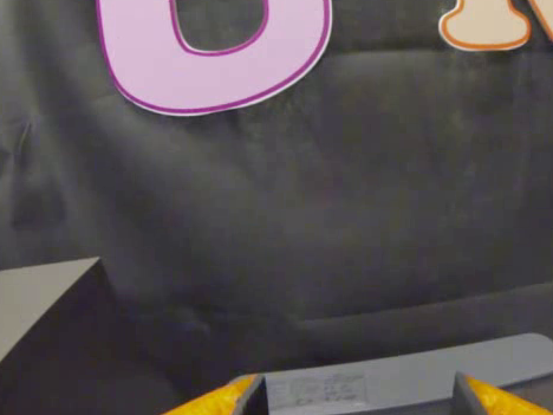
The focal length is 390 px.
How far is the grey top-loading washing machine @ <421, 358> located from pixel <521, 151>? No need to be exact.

0.29m

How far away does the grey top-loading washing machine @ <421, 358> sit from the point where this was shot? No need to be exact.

0.35m

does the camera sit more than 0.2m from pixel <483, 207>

yes

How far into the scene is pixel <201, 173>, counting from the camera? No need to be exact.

0.45m

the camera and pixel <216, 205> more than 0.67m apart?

no

